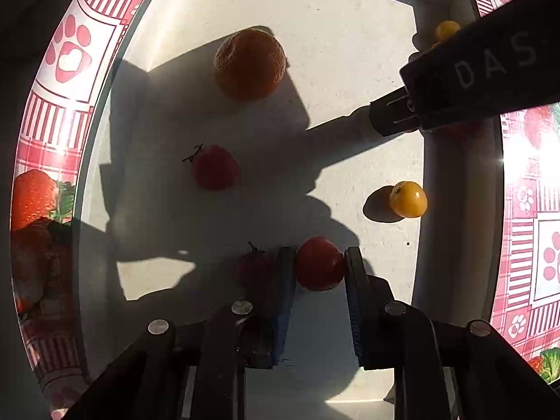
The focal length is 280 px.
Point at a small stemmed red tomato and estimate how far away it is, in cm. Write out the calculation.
Pixel: (214, 167)
Opposite edges: (210, 144), (218, 191)
Size in pixels = √((218 - 210)² + (191 - 144)²) = 48 px
True size ≈ 2.2 cm
Distance = focal length · true size / size in pixels = 280 · 2.2 / 48 = 12.8 cm
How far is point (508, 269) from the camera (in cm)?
15.2
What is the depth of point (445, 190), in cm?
15.0
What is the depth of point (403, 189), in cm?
13.2
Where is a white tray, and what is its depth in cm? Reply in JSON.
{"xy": [458, 219], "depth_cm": 14.8}
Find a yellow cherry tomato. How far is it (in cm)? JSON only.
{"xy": [407, 199], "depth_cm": 13.1}
